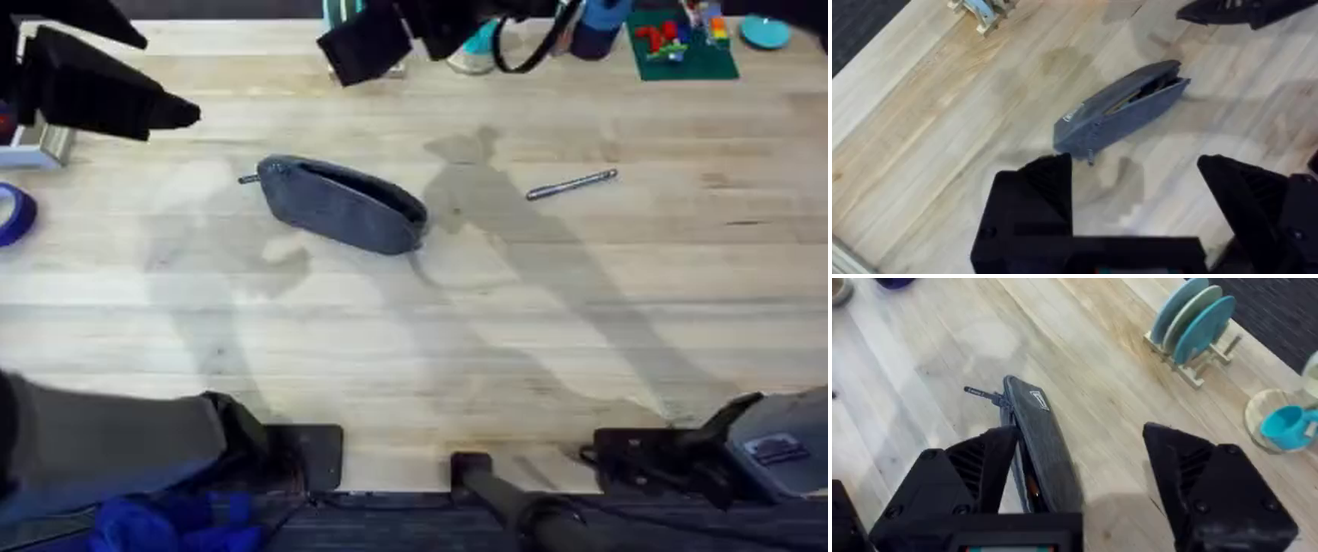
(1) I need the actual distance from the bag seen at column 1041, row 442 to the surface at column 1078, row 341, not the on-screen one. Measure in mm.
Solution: 219mm
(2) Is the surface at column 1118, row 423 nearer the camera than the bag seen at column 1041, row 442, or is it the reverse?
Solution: the bag seen at column 1041, row 442
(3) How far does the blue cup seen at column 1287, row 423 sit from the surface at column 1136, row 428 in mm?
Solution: 201mm
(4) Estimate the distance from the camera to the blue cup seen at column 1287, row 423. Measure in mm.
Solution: 372mm
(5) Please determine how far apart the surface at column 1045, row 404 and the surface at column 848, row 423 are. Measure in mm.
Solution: 366mm
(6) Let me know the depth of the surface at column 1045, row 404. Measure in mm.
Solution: 433mm
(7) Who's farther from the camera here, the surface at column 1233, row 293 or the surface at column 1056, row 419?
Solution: the surface at column 1233, row 293
